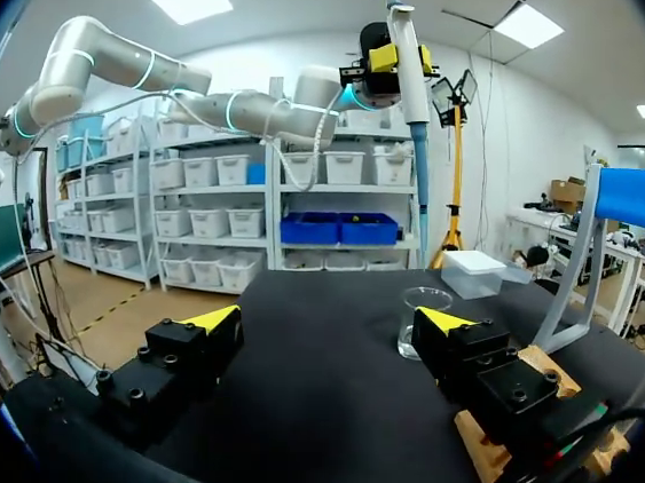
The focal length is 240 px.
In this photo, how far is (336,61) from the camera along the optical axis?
186.9 centimetres

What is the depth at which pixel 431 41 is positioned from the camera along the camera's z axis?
1.720 metres

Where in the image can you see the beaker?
[422,301]

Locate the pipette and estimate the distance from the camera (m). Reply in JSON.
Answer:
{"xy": [407, 62], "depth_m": 0.166}

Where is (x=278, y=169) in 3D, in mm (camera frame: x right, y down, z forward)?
(-317, -513, 1673)

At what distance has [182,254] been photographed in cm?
204.9

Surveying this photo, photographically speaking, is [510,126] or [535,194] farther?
[535,194]

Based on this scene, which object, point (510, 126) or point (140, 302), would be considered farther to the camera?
point (510, 126)

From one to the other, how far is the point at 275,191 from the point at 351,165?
22.63 inches

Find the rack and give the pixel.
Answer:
(480, 450)

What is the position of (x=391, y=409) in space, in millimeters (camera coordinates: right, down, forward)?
(68, 174, 197)

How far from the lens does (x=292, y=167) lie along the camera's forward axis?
66.74 inches

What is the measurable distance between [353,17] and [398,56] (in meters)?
2.335

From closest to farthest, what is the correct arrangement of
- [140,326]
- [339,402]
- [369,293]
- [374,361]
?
[339,402]
[374,361]
[369,293]
[140,326]

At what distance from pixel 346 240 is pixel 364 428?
1.527m

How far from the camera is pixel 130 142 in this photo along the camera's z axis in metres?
1.633

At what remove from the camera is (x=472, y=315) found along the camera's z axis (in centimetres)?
35.2

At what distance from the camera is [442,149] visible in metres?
2.021

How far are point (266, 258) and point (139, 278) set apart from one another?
1434 mm

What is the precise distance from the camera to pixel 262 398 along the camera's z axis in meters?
0.215
